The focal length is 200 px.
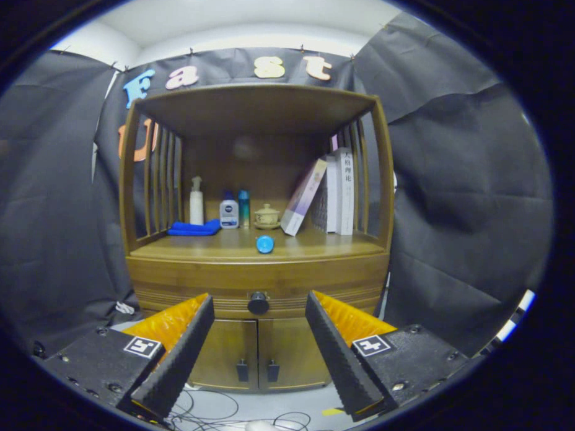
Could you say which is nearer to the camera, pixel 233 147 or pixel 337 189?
pixel 337 189

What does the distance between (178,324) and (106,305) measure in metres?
1.497

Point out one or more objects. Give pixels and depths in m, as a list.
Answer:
- countertop (329,245): 0.435 m
- white pump bottle (196,202): 0.606 m
- folded blue cloth (194,227): 0.520 m
- round dark knob (258,303): 0.304 m
- wooden cabinet (258,270): 0.340 m
- lidded ceramic pot (267,216): 0.615 m

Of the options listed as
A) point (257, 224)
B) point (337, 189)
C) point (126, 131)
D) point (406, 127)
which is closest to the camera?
point (126, 131)

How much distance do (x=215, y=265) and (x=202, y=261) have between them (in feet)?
0.092

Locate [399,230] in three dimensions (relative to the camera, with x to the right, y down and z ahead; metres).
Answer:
(0.584, 0.082, 0.906)

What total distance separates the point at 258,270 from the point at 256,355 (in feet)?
0.912

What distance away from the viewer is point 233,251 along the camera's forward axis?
1.269 ft

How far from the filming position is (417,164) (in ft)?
2.508

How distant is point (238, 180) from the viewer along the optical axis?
26.36 inches

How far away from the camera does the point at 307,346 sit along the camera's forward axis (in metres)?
0.374

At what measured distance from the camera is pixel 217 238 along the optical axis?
0.493 metres

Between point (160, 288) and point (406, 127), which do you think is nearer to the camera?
point (160, 288)

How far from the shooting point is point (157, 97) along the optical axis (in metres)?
0.281

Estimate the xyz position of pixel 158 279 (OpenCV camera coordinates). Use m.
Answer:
(-0.245, 0.145, 0.309)

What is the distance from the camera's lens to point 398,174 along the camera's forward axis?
35.27 inches

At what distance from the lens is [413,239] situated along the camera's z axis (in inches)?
32.67

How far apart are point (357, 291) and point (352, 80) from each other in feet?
4.619
